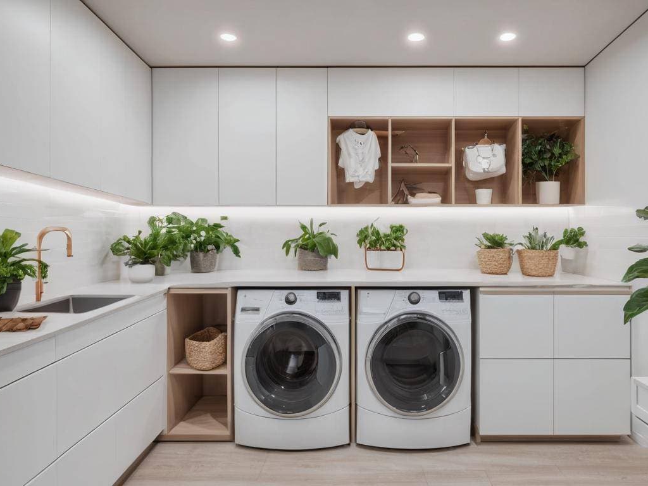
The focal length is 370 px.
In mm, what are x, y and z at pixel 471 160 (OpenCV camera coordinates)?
(1045, -584, 2547)

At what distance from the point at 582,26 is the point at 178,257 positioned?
2821 millimetres

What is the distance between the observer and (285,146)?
8.58 feet

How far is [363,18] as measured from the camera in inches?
79.3

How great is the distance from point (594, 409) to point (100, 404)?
251 centimetres

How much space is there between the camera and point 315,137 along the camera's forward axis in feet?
8.50

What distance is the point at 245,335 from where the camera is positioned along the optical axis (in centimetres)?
214

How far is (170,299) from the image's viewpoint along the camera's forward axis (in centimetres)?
228

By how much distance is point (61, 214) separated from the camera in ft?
7.15

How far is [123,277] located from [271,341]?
128cm

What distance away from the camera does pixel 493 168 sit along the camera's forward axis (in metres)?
2.49

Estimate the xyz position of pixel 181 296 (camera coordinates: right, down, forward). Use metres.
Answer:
(-0.89, 0.34, 2.45)

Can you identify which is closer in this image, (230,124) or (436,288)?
(436,288)

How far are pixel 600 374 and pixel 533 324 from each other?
1.55 ft

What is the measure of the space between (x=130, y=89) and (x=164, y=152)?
1.39 ft

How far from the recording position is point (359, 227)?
2.86 metres

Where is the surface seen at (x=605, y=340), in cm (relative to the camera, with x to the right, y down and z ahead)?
(161, 55, 199)

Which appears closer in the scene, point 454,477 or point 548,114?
point 454,477

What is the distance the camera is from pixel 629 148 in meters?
1.99

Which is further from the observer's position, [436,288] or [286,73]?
[286,73]

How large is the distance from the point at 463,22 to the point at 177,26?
1.60m
